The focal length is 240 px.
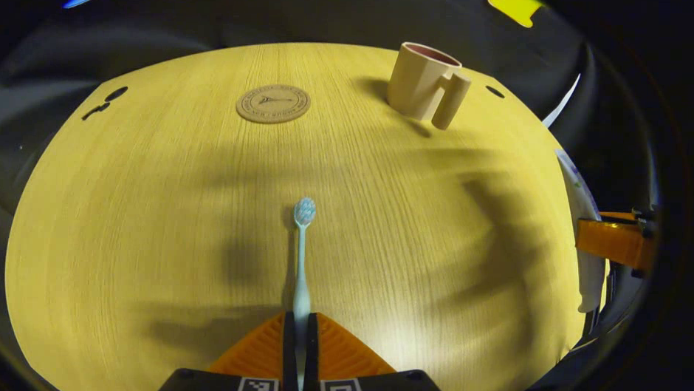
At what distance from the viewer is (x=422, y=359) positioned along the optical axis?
0.130 meters

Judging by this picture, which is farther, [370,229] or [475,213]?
[475,213]

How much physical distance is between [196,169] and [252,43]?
41.8 cm

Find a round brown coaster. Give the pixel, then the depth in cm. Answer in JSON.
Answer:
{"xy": [274, 103], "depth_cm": 26.3}

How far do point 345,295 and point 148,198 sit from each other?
0.197 metres

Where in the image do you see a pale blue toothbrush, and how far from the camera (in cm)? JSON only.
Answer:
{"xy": [301, 260], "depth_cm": 15.3}

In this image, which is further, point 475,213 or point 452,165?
point 452,165

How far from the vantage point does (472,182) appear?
0.794 feet

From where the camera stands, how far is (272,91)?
0.917ft

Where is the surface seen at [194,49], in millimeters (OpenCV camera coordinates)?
(-306, -380, 344)

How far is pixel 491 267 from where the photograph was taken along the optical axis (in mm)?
186

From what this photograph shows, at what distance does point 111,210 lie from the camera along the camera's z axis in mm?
142

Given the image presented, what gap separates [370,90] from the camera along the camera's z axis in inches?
12.49

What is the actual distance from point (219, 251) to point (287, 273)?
5.4 cm

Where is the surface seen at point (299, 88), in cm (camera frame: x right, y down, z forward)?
(-5.9, -17.1, 29.5)

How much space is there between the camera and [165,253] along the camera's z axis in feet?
0.450

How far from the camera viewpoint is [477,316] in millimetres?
156

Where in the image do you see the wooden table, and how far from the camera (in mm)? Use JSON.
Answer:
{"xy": [142, 223], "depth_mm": 145}

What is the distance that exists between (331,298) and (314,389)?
8.9 cm

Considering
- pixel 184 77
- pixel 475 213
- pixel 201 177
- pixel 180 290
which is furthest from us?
pixel 184 77
